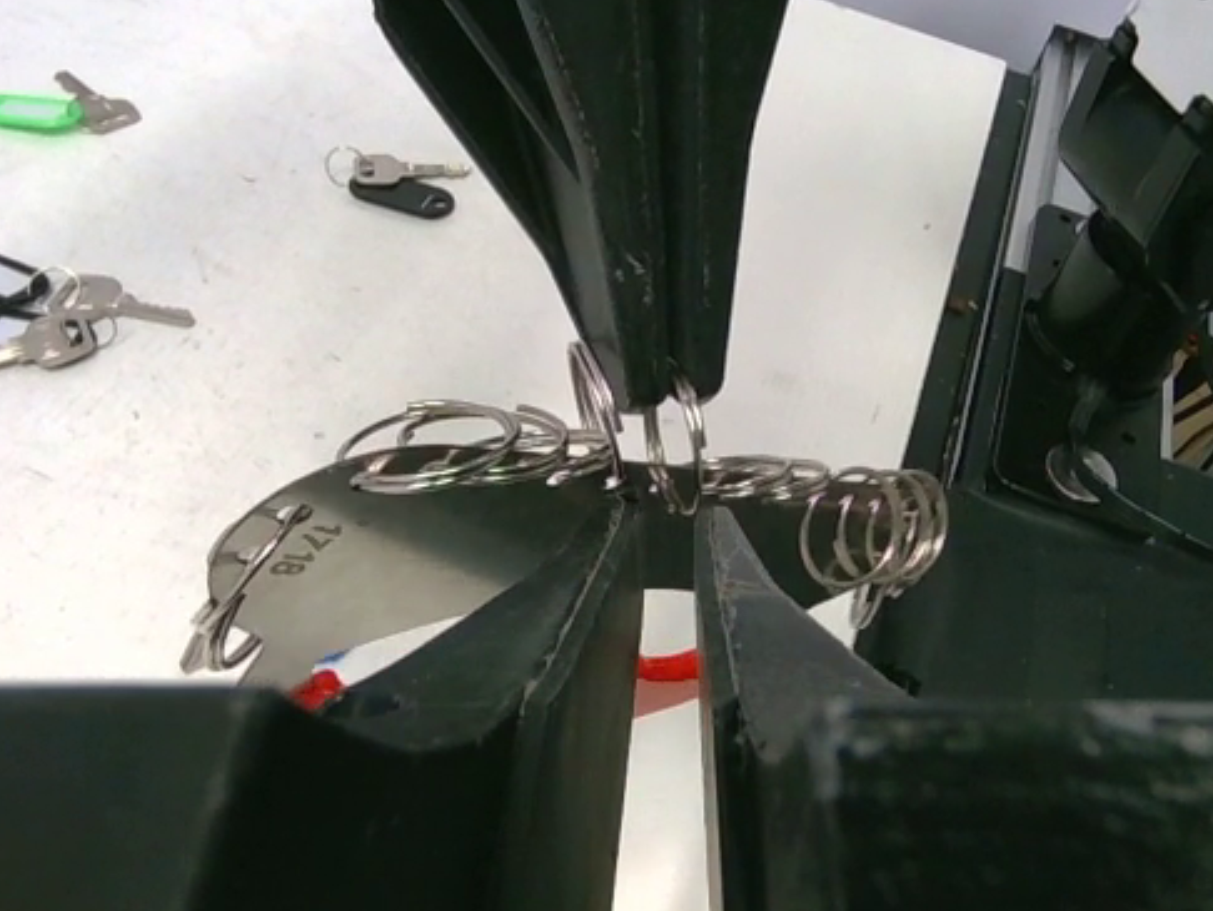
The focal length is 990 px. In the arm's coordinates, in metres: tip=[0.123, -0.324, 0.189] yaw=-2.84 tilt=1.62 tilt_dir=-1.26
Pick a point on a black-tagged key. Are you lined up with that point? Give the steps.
Black-tagged key: at (413, 198)
Going straight down, the gripper lands at: (577, 876)
Gap right in the picture: about -0.102 m
Gap up in the picture: about 0.279 m
Picture right, in the arm's axes = (cos(yaw), sin(yaw)) = (cos(-2.84), sin(-2.84)) = (-0.955, -0.297)
Picture up, in the arm's axes = (-sin(yaw), cos(yaw)) = (0.297, -0.955)
Move = gap right * picture right + gap up * picture up = -0.102 * (-0.955, -0.297) + 0.279 * (0.297, -0.955) = (0.180, -0.236) m
Target = tip + move = (0.123, -0.324) + (0.180, -0.236) = (0.303, -0.560) m
Distance to move = sqrt(0.180^2 + (-0.236)^2) = 0.297 m
Lined up (within 0.02 m)? 0.297 >= 0.02, so no
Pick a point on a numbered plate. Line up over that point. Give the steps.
Numbered plate: at (363, 567)
Going straight down, the gripper lands at: (577, 876)
Gap right in the picture: about -0.049 m
Gap up in the picture: about 0.007 m
Picture right, in the arm's axes = (cos(yaw), sin(yaw)) = (cos(-2.84), sin(-2.84)) = (-0.955, -0.297)
Picture up, in the arm's axes = (-sin(yaw), cos(yaw)) = (0.297, -0.955)
Move = gap right * picture right + gap up * picture up = -0.049 * (-0.955, -0.297) + 0.007 * (0.297, -0.955) = (0.049, 0.008) m
Target = tip + move = (0.123, -0.324) + (0.049, 0.008) = (0.172, -0.316) m
Distance to move = sqrt(0.049^2 + 0.008^2) = 0.050 m
Lined up before moving (within 0.02 m)? 0.050 >= 0.02, so no
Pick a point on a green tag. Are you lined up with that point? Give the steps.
Green tag: at (41, 113)
Going straight down, the gripper lands at: (577, 876)
Gap right in the picture: about -0.270 m
Gap up in the picture: about 0.300 m
Picture right, in the arm's axes = (cos(yaw), sin(yaw)) = (cos(-2.84), sin(-2.84)) = (-0.955, -0.297)
Picture up, in the arm's axes = (-sin(yaw), cos(yaw)) = (0.297, -0.955)
Move = gap right * picture right + gap up * picture up = -0.270 * (-0.955, -0.297) + 0.300 * (0.297, -0.955) = (0.347, -0.206) m
Target = tip + move = (0.123, -0.324) + (0.347, -0.206) = (0.470, -0.530) m
Distance to move = sqrt(0.347^2 + (-0.206)^2) = 0.404 m
Lined up (within 0.02 m)? 0.404 >= 0.02, so no
